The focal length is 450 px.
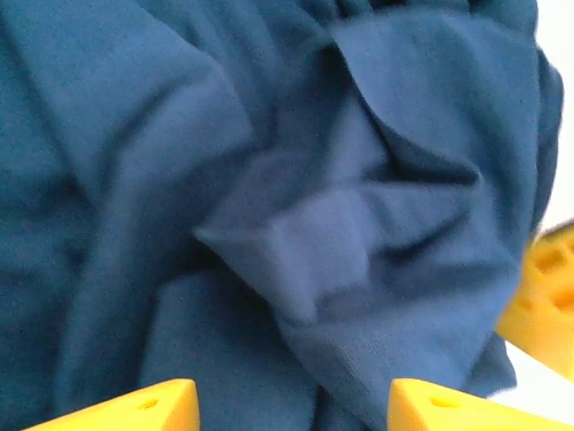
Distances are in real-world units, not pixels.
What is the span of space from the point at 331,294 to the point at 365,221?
0.091 ft

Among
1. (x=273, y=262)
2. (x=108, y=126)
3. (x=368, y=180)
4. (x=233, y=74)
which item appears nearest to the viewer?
(x=273, y=262)

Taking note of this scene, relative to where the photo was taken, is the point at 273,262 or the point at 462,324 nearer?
the point at 273,262

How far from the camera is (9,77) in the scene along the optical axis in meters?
0.12

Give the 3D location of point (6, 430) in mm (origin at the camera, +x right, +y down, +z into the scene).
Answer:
(-76, 58, 119)

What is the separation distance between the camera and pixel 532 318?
15.6cm

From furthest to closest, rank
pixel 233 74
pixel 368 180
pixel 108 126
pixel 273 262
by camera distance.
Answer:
1. pixel 233 74
2. pixel 368 180
3. pixel 108 126
4. pixel 273 262

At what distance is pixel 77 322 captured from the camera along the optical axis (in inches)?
4.56

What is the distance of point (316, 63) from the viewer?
0.18 meters

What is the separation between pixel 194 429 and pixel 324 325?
0.125ft

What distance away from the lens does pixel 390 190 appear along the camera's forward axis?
13.7 centimetres

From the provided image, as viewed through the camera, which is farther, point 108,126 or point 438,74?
point 438,74

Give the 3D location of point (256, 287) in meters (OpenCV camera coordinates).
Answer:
(-0.007, 0.017, 0.108)

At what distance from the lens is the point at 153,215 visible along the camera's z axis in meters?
0.13

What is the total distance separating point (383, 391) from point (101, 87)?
11.1 centimetres

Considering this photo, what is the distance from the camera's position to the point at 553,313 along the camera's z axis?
0.496ft

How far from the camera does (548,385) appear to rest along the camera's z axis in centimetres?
28.4

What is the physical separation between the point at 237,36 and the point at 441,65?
0.266 ft

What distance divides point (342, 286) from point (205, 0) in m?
0.13

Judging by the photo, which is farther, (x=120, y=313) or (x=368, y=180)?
(x=368, y=180)

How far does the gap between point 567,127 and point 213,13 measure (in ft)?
1.00

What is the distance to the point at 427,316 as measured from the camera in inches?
4.83

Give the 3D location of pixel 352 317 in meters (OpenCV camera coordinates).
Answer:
(0.017, 0.026, 0.114)
